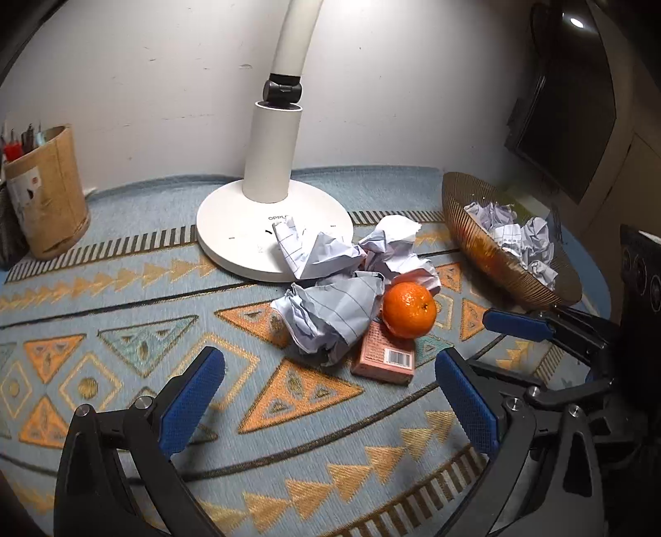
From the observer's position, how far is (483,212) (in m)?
0.32

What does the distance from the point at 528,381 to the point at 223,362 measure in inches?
6.08

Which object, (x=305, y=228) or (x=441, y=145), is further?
(x=441, y=145)

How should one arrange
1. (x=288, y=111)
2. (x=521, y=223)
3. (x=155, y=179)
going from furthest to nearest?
(x=521, y=223) > (x=155, y=179) > (x=288, y=111)

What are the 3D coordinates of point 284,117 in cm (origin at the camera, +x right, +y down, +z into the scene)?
(-3.8, -14.0, 19.1)

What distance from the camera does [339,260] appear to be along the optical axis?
165 mm

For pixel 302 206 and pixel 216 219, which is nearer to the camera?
pixel 216 219

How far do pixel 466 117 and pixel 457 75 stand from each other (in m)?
0.09

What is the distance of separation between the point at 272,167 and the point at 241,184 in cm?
6.2

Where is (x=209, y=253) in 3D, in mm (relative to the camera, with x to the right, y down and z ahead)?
(-100, -19, 198)

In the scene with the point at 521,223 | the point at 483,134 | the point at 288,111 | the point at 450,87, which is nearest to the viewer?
the point at 288,111

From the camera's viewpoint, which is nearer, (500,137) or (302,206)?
(302,206)

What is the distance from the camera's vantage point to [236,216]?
8.96 inches

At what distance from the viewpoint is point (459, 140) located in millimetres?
384

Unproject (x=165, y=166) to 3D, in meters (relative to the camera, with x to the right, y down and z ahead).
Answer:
(-0.195, -0.131, 0.240)

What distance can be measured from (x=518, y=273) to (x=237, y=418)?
0.27 m

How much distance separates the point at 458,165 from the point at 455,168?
12 mm

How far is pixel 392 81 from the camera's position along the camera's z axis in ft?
0.87

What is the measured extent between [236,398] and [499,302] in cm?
30.5

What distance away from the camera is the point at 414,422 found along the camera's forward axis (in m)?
0.15

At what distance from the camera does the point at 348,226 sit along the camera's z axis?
25.5 cm

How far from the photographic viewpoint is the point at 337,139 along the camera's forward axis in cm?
31.1

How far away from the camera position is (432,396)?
16.7 centimetres
